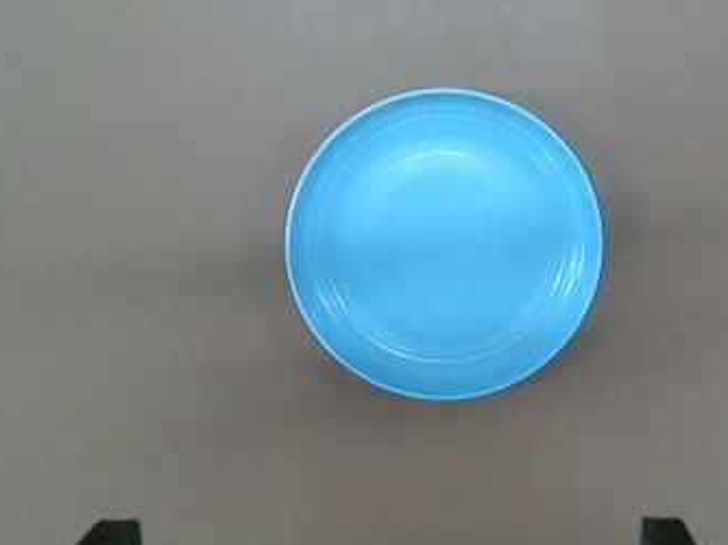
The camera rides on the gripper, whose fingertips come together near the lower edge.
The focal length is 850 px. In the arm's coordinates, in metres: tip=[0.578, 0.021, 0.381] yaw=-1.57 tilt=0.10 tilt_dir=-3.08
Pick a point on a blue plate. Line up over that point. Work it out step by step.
Blue plate: at (443, 225)
Spot straight below the gripper: (427, 203)
Offset right in the picture ≈ 0.010 m
Offset up in the picture ≈ -0.014 m
Picture right, in the arm's axes = (cos(yaw), sin(yaw)) = (cos(-1.57), sin(-1.57)) = (0.001, -1.000)
Picture up, in the arm's axes = (-sin(yaw), cos(yaw)) = (1.000, 0.001)
Move = offset right × picture right + offset up × picture up = 0.010 × (0.001, -1.000) + (-0.014) × (1.000, 0.001) = (-0.014, -0.010) m
Target = tip + move = (0.578, 0.021) + (-0.014, -0.010) = (0.564, 0.011) m
Distance to move = √((-0.014)² + (-0.010)²) = 0.017 m
Lined up already (within 0.02 m)? 0.017 < 0.02, so yes
